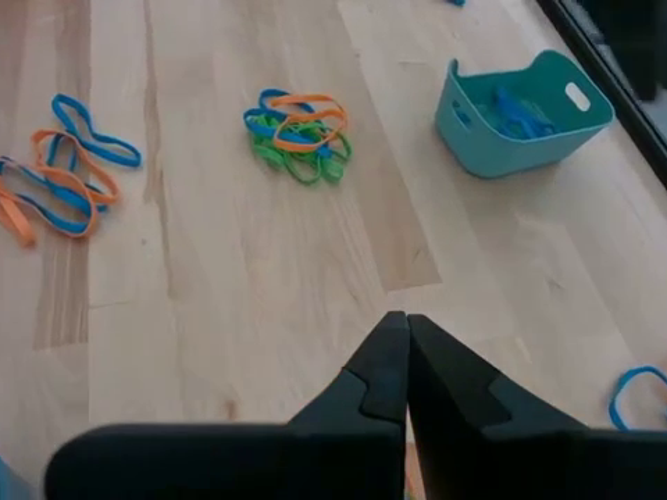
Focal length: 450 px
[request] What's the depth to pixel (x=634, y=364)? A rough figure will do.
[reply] 33 centimetres
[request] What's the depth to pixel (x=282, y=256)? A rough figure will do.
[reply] 32 centimetres
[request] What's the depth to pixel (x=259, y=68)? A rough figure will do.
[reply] 41 centimetres
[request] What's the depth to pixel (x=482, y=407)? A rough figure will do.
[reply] 6 centimetres
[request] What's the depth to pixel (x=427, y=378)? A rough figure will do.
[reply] 8 centimetres
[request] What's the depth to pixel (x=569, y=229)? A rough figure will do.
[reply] 39 centimetres
